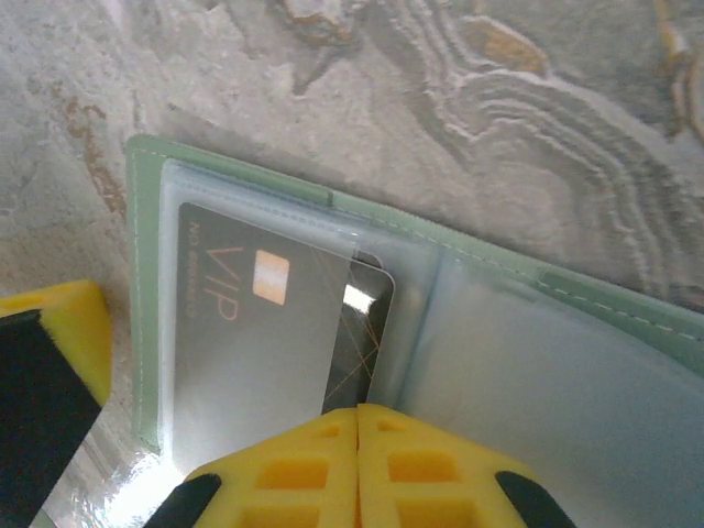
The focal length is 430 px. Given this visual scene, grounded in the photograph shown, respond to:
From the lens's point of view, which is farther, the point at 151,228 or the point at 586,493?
the point at 151,228

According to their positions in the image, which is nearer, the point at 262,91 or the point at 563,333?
the point at 563,333

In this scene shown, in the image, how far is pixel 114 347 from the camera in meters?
0.153

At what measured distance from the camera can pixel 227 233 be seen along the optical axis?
0.352 ft

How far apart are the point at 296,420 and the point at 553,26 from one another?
0.333 feet

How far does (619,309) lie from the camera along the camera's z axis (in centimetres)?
7.1

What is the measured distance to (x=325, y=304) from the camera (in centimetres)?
9.8

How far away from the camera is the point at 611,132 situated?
2.63 inches

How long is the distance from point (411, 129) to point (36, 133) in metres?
0.137

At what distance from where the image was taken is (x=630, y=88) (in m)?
0.064

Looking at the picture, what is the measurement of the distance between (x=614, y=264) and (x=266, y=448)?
2.60 inches

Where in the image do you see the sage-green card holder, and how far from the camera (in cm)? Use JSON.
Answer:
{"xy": [572, 303], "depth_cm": 7.5}

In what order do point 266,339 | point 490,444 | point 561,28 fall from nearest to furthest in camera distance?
point 561,28
point 490,444
point 266,339

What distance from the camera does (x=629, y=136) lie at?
66mm

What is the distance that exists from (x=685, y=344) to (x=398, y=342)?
0.050 metres

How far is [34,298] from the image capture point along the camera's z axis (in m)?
0.124

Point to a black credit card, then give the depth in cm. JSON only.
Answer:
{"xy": [253, 330], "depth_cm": 11.1}

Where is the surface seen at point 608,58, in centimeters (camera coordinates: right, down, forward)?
(3.9, -3.1, 6.5)

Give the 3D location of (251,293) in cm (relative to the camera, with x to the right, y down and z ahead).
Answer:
(-2.6, 0.7, 10.8)
